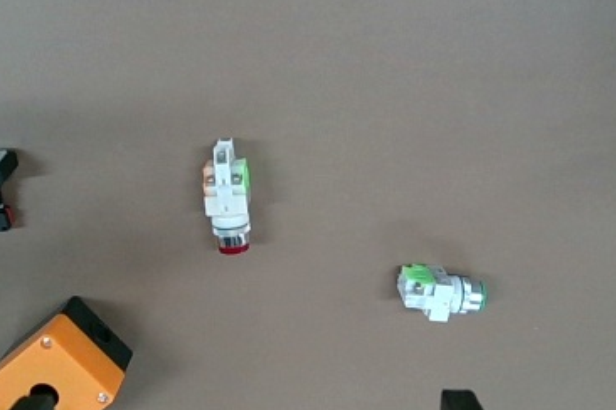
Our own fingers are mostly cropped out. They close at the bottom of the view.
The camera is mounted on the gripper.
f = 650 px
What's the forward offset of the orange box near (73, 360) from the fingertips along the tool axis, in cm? approximately 29.4 centimetres
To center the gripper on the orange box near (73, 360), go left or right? left
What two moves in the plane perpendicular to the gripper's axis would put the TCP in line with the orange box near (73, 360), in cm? left 14.8 centimetres, down 10.7 centimetres
